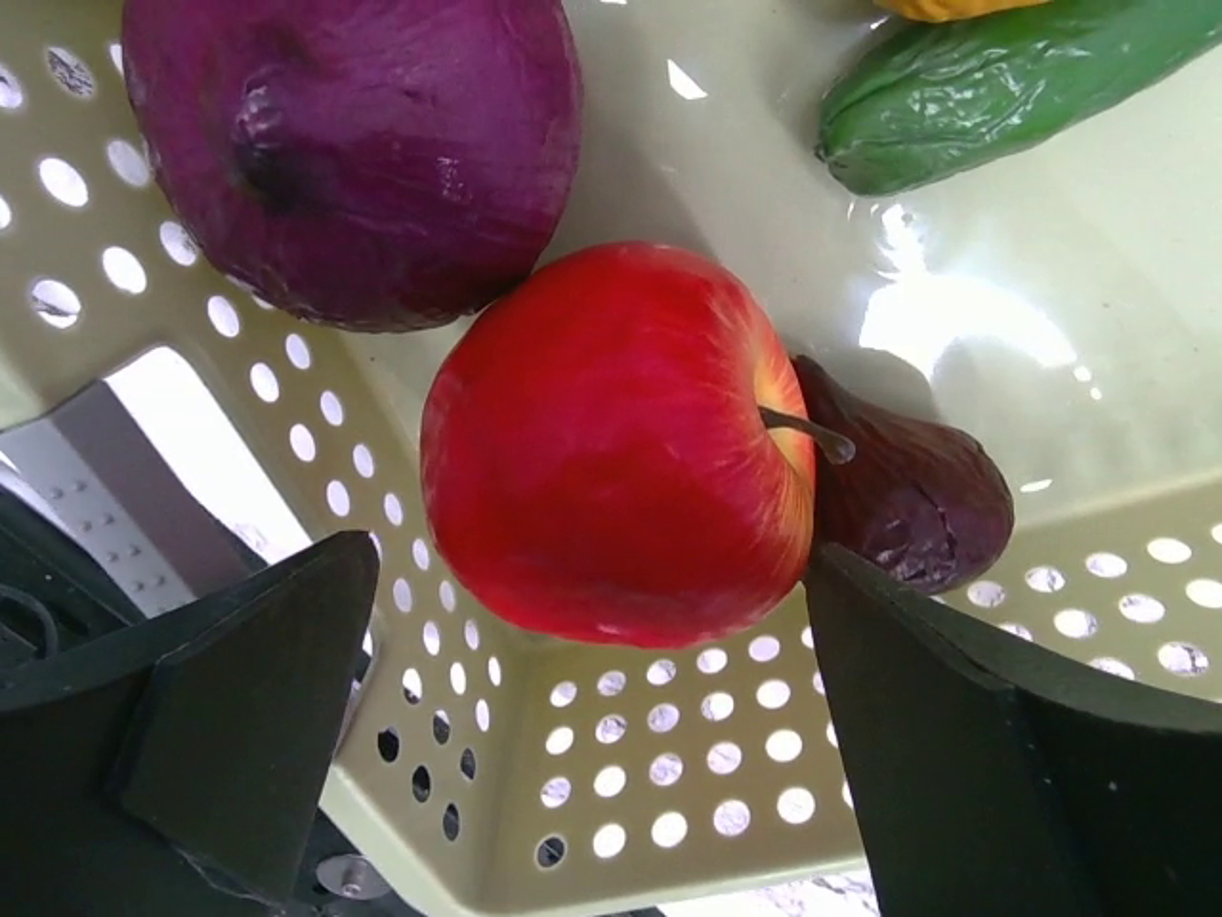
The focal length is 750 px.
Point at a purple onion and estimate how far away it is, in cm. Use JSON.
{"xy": [344, 153], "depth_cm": 10.7}
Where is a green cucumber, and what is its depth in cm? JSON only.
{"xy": [974, 86], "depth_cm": 12.5}
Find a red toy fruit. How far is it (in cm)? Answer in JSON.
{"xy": [611, 440], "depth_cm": 12.2}
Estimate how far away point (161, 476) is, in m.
0.121
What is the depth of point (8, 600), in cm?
22.4
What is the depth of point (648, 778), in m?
0.185
